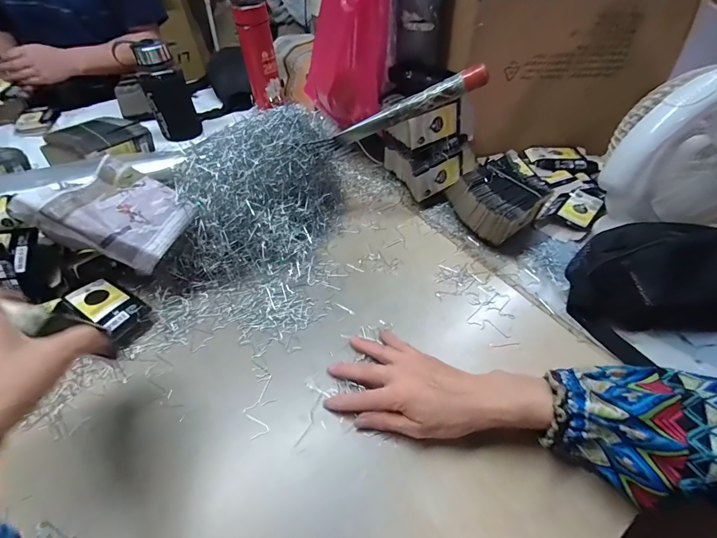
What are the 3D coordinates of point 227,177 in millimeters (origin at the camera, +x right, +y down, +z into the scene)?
(-165, -116, 447)

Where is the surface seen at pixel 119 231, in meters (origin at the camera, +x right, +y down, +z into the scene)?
(-0.275, -0.043, 0.406)

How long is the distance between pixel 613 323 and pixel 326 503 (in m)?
0.371

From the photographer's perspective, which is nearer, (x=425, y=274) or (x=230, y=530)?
(x=230, y=530)

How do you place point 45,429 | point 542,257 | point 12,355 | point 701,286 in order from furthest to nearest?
1. point 542,257
2. point 701,286
3. point 45,429
4. point 12,355

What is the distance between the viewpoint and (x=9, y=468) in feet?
1.052

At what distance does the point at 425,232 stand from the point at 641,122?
0.306m

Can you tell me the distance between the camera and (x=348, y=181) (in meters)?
0.641

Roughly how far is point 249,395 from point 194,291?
17.4 cm

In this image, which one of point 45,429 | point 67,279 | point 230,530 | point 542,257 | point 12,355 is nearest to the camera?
point 12,355

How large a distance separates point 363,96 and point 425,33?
134 mm

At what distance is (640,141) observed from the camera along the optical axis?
0.453 meters

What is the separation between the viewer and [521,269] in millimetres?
490

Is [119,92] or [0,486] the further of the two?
[119,92]

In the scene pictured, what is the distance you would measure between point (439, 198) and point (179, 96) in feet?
1.855

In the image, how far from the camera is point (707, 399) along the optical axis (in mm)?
256

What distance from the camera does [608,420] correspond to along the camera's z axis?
272mm

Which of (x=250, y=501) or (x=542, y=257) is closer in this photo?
(x=250, y=501)

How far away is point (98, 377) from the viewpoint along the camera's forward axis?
393mm

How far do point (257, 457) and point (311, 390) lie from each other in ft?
0.263

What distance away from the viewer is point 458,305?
451 millimetres

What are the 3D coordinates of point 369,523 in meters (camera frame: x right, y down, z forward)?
(0.010, 0.222, 0.308)

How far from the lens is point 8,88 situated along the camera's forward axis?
0.831 m
